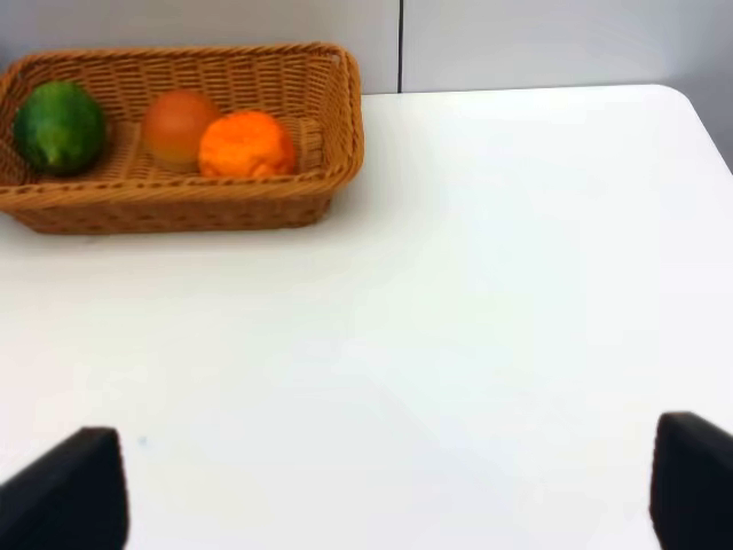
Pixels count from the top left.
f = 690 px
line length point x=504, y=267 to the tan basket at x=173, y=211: 247 millimeters.
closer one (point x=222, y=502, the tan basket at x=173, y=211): Point x=222, y=502.
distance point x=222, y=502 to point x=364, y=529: 82 millimeters.
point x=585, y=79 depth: 667 millimeters.
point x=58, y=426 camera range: 430 millimeters.
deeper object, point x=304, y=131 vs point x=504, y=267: Point x=304, y=131.
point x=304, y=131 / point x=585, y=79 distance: 276 millimeters.
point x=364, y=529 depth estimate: 380 millimeters.
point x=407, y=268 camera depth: 514 millimeters.
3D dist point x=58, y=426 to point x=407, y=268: 255 millimeters.
